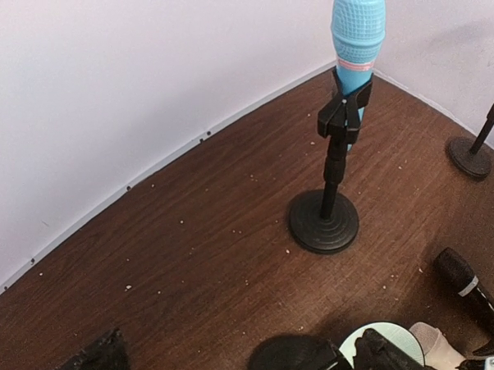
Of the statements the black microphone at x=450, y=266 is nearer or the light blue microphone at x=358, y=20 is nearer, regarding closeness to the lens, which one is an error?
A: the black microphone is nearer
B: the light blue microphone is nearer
A: the black microphone is nearer
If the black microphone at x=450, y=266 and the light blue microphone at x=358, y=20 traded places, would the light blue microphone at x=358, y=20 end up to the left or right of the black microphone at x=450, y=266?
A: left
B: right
B: right
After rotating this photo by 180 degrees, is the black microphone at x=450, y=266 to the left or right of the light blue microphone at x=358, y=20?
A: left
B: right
A: left
